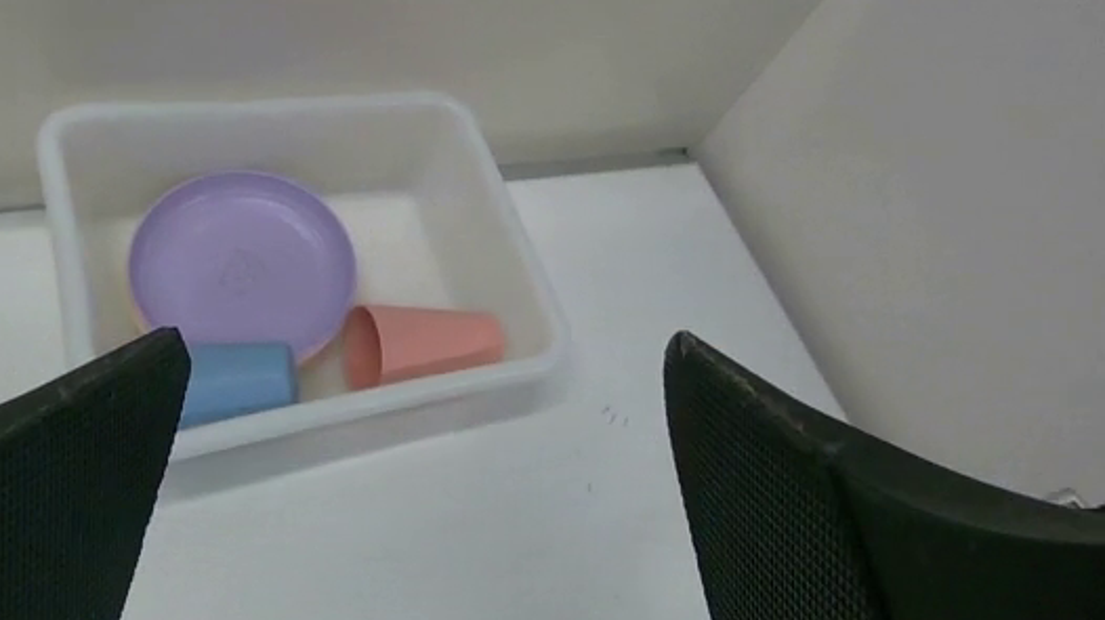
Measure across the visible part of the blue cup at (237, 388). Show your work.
Actual size ≈ 5.4 cm
Edges: (236, 345), (238, 415)
Size in the image = √((238 − 236)² + (415 − 345)²) = 70 px
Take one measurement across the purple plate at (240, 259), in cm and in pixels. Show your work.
Actual size ≈ 20.0 cm
Edges: (134, 241), (355, 280)
Size in the image = √((355 − 134)² + (280 − 241)²) = 224 px
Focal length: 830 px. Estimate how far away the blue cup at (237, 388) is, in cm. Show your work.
Depth = focal length × actual size ÷ size in the image = 830 × 5.4 ÷ 70 = 64.0 cm
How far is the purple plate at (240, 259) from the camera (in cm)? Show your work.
Depth = focal length × actual size ÷ size in the image = 830 × 20.0 ÷ 224 = 74.1 cm
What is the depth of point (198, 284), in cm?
74.2
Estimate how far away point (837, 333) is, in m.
0.950
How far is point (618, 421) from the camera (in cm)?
83.0
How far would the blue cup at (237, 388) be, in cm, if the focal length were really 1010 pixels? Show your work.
Depth = focal length × actual size ÷ size in the image = 1010 × 5.4 ÷ 70 = 77.9 cm
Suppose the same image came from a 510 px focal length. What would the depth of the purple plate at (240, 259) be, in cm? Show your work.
Depth = focal length × actual size ÷ size in the image = 510 × 20.0 ÷ 224 = 45.5 cm
